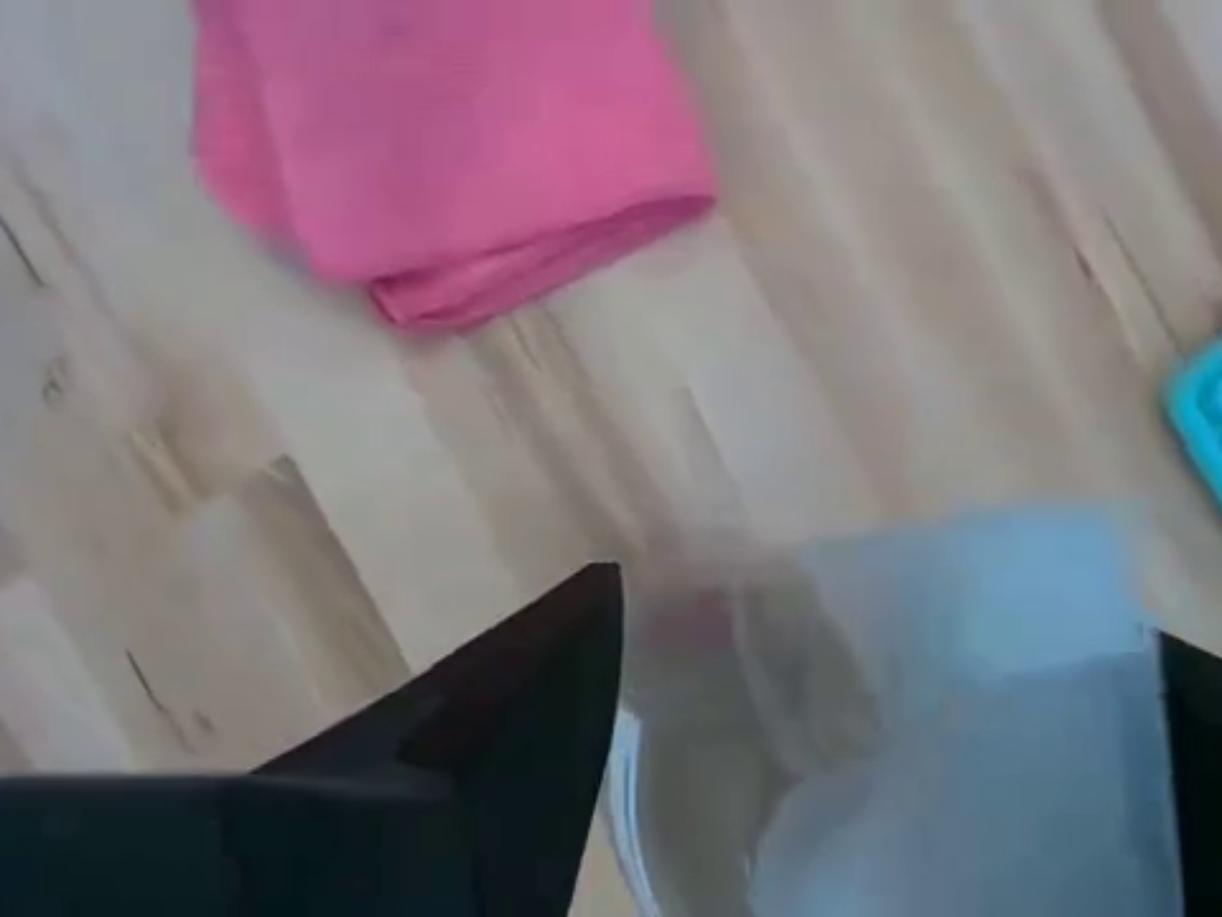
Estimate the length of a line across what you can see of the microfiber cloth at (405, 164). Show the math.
True size ≈ 16.3 cm
Edge pixels: (199, 164), (709, 164)
Apparent size = 709 − 199 = 510 px
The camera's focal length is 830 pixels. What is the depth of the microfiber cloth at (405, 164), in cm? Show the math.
Depth = focal length × true size / apparent size = 830 × 16.3 / 510 = 26.5 cm
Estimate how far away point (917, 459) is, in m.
0.323
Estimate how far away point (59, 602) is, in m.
0.266
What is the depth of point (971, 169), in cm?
33.5
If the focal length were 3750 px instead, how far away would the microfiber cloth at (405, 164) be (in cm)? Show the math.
Depth = focal length × true size / apparent size = 3750 × 16.3 / 510 = 119.9 cm
